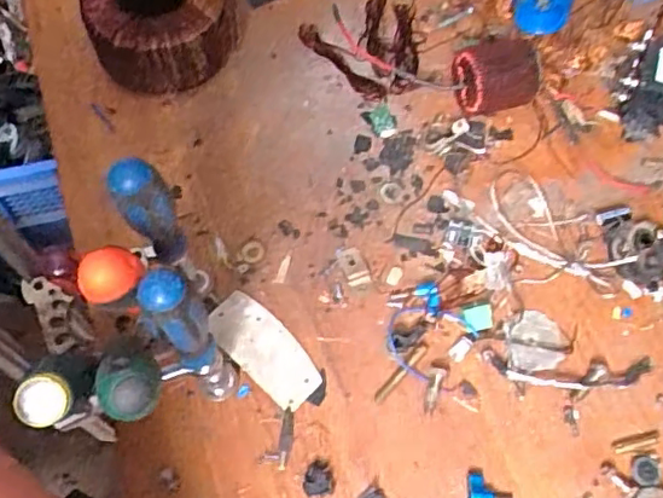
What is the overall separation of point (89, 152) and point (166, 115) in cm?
7.6

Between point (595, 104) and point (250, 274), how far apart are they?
1.181ft

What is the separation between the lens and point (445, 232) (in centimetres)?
57.9

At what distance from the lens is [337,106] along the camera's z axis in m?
0.641

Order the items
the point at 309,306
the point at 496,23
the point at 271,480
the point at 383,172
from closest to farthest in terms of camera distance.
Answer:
the point at 271,480, the point at 309,306, the point at 383,172, the point at 496,23

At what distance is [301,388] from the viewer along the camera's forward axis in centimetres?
51.9

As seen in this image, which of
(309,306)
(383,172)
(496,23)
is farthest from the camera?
(496,23)

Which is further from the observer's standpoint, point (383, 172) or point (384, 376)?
point (383, 172)

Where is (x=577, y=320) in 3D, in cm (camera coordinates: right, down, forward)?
(19.3, 5.6, 54.8)

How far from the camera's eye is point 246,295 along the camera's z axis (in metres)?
0.554

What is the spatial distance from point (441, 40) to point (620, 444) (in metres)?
0.402

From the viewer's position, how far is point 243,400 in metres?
0.515

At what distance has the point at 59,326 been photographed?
17.73 inches

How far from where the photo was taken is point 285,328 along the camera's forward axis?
54.5 centimetres

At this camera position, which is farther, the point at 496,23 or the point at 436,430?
the point at 496,23

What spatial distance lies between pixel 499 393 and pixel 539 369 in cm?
3.7

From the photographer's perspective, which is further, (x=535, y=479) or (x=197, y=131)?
(x=197, y=131)

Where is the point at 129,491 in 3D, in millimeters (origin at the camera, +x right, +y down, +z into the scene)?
(-144, 172, 499)

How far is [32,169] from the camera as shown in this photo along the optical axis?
98.4 centimetres

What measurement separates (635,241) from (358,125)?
25.5 cm

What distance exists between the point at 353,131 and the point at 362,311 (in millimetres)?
175

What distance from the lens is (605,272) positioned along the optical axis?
565 millimetres

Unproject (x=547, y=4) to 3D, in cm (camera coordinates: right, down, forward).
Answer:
(20.3, -23.0, 66.0)
